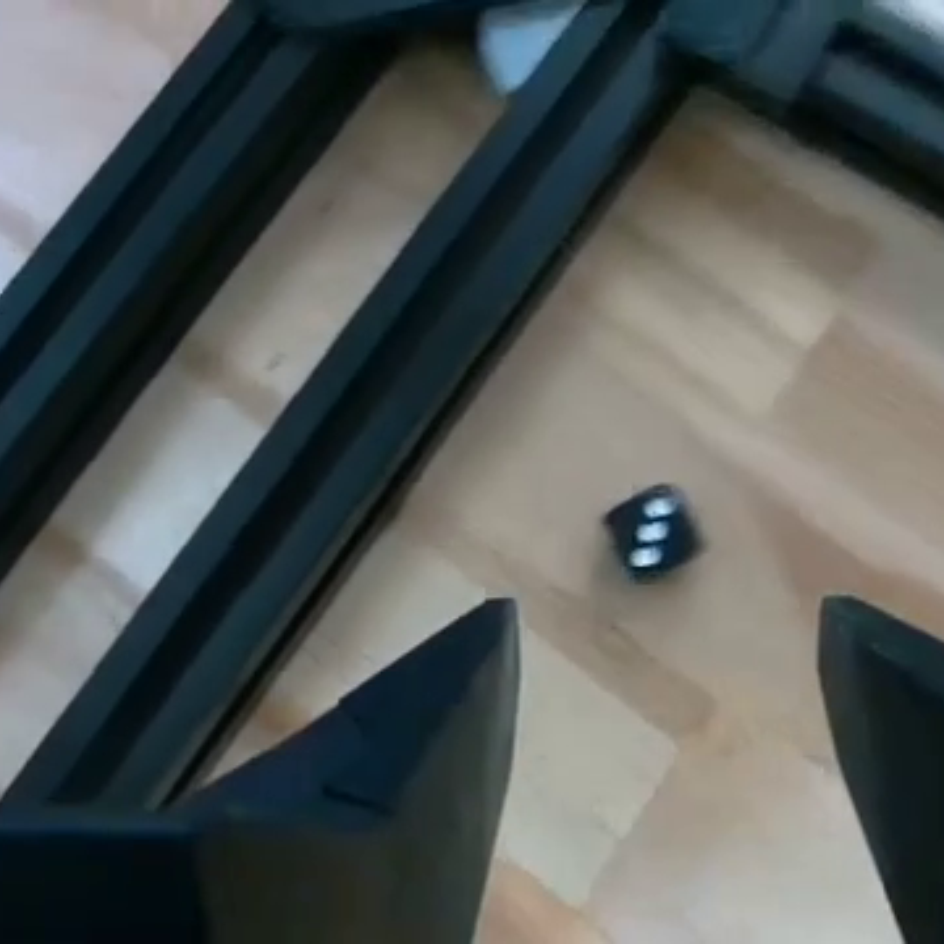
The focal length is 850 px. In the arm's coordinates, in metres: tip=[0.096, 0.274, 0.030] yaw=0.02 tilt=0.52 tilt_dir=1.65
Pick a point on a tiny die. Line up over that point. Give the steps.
Tiny die: pixel (654, 533)
Spot straight below the gripper: (664, 627)
Offset right in the picture ≈ -0.002 m
Offset up in the picture ≈ 0.015 m
Picture right, in the arm's axes = (cos(yaw), sin(yaw)) = (cos(0.02), sin(0.02)) = (1.000, 0.020)
Picture up, in the arm's axes = (-sin(yaw), cos(yaw)) = (-0.020, 1.000)
Move = offset right × picture right + offset up × picture up = -0.002 × (1.000, 0.020) + 0.015 × (-0.020, 1.000) = (-0.002, 0.015) m
Target = tip + move = (0.096, 0.274) + (-0.002, 0.015) = (0.094, 0.289) m
Length of the move = √((-0.002)² + 0.015²) = 0.015 m
Lined up to begin with (within 0.02 m)? 0.015 < 0.02, so yes
